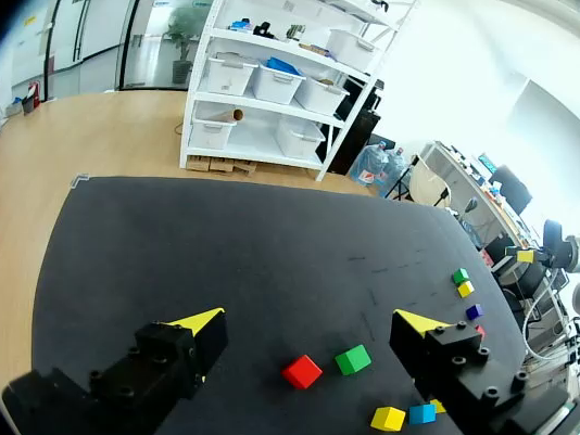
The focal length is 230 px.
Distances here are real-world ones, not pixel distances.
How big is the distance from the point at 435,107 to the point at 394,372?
3.131 meters

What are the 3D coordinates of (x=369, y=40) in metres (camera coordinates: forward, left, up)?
(1.349, -0.599, 1.443)

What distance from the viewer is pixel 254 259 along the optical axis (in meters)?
0.327

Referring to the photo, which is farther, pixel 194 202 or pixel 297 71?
pixel 297 71

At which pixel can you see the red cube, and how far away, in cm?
(301,373), 20.7 cm

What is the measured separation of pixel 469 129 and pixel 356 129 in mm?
2454

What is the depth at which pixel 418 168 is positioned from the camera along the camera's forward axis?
4.997 feet

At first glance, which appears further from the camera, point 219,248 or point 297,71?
point 297,71

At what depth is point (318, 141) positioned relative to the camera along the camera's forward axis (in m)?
1.636

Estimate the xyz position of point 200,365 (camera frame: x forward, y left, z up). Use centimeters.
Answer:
(7.5, 3.8, -6.0)

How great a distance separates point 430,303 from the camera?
384 millimetres

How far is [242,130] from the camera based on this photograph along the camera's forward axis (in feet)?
5.617

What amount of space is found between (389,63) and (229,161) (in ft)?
6.298

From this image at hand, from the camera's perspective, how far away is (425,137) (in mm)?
2609

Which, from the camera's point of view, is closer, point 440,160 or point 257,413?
point 257,413

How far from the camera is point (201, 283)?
10.71 inches

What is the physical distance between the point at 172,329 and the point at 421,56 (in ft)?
9.625

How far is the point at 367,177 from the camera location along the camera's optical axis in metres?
2.076
